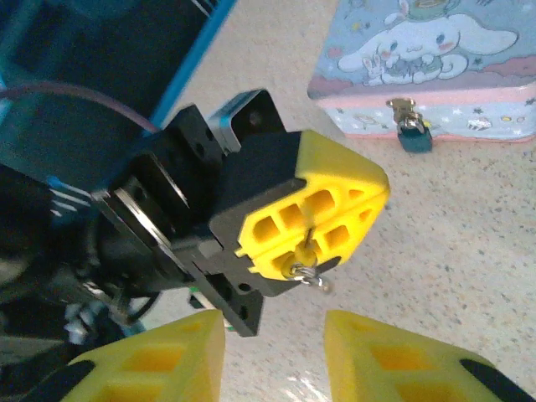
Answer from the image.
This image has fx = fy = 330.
The correct sideways move for the gripper to line up with the pale tin box located at (427, 63) is to the right.
The key located at (303, 260) is the target; the vertical direction the pale tin box located at (427, 63) needs to travel in the image is down.
the depth move for the tiny dark padlock located at (413, 134) to reach the key located at (303, 260), relative to the camera, is closer
Which way the tiny dark padlock located at (413, 134) moves to reach the key located at (303, 260), left or right in the image: left.
Pushing the pale tin box located at (427, 63) to the key located at (303, 260) moves it, in depth from the camera, closer
The pale tin box located at (427, 63) is the target; the vertical direction the tiny dark padlock located at (413, 134) needs to travel in the image is up.
